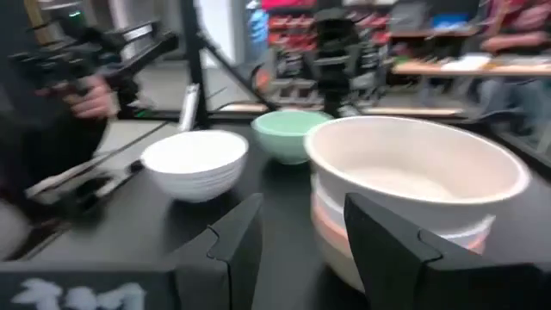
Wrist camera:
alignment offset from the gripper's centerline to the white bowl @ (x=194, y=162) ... left: 15.2 centimeters; down: 12.0 centimeters
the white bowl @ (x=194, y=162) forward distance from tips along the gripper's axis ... 34.5 centimeters
